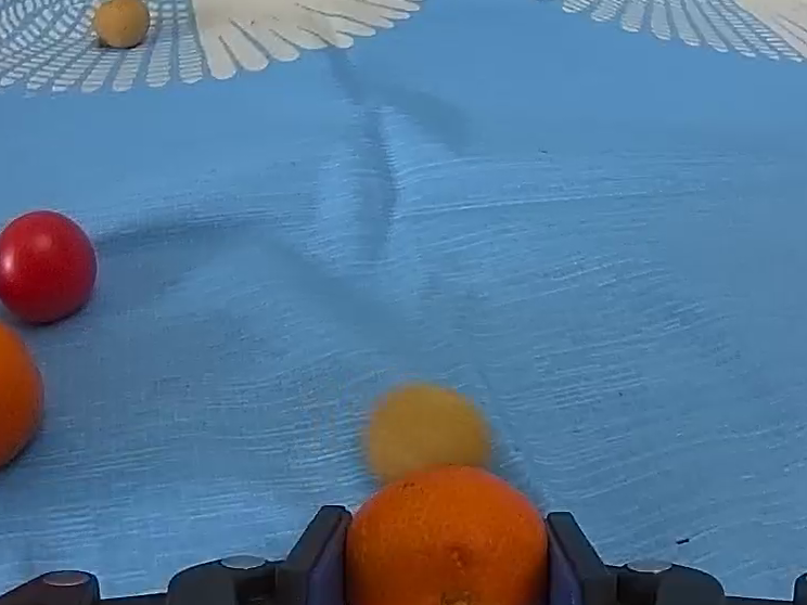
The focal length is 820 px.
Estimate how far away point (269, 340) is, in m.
0.203
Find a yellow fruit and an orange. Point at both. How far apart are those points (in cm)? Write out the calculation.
Yellow fruit: pixel (426, 427), depth ≈ 16.9 cm
Orange: pixel (446, 561), depth ≈ 11.8 cm
Difference across the image ≈ 1.5 cm
Depth difference = 16.9 − 11.8 = 5.1 cm
Distance = √(difference across the image² + depth difference²) = √(1.5² + 5.1²) = 5.3 cm
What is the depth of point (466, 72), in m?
0.318
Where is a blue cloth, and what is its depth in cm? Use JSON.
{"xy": [782, 317], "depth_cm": 22.4}
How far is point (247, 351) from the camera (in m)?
0.200
